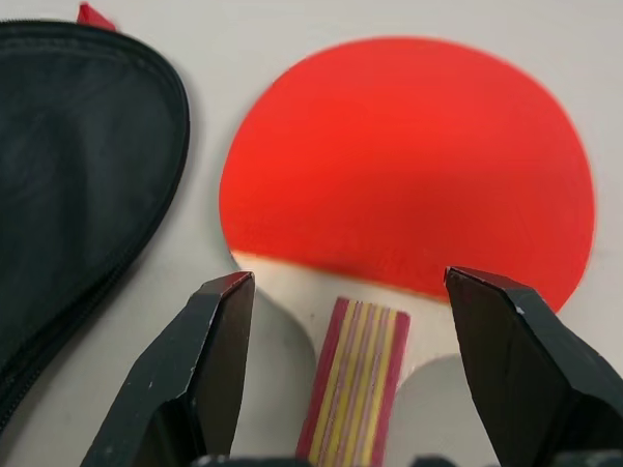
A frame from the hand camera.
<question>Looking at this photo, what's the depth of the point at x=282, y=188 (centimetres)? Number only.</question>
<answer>16.4</answer>
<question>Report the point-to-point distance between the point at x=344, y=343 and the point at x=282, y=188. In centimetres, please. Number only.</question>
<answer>6.7</answer>
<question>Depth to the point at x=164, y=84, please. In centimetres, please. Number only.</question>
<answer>19.3</answer>
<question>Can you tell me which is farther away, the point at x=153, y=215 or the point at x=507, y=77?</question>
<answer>point at x=507, y=77</answer>
